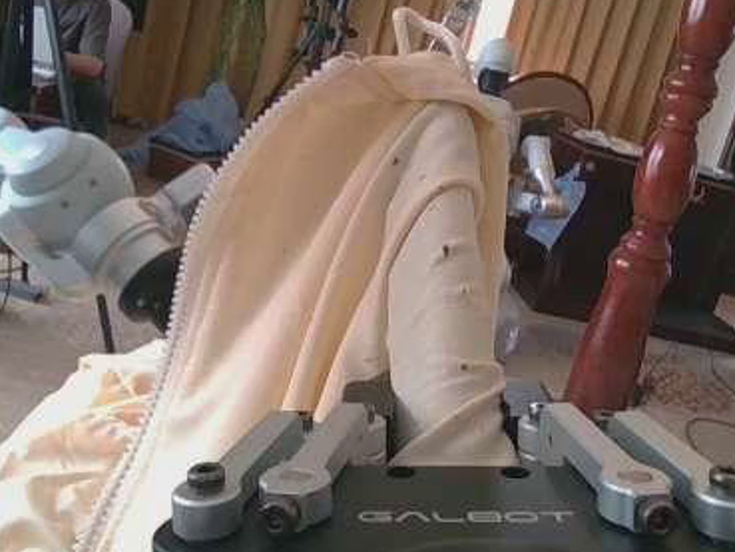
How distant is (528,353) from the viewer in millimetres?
3092

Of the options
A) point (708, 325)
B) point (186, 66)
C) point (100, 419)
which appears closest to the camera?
point (100, 419)

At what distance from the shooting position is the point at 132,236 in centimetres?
58.2

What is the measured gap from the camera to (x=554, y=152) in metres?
3.467

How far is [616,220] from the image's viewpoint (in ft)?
11.767

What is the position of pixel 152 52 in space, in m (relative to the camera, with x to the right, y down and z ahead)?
(-1.329, -1.382, 4.784)

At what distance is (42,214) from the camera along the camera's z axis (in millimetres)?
585

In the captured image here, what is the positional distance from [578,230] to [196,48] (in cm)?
266.1

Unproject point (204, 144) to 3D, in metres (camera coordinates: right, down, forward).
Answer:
(-0.870, -0.705, 4.164)

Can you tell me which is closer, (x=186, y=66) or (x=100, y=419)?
(x=100, y=419)

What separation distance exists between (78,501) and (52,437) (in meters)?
0.100

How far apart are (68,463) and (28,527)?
98 millimetres

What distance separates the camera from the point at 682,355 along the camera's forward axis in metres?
3.574

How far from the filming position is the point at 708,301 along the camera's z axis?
4.048 meters

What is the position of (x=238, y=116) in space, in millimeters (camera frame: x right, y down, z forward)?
(-735, -910, 4418)

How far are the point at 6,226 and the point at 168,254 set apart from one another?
126 millimetres

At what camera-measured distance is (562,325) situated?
3.550 metres

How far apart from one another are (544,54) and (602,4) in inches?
19.90

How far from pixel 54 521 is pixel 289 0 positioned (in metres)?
4.457

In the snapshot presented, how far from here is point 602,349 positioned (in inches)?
45.20

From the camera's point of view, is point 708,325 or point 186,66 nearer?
point 708,325

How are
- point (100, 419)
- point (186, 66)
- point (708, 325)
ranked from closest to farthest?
point (100, 419) < point (708, 325) < point (186, 66)
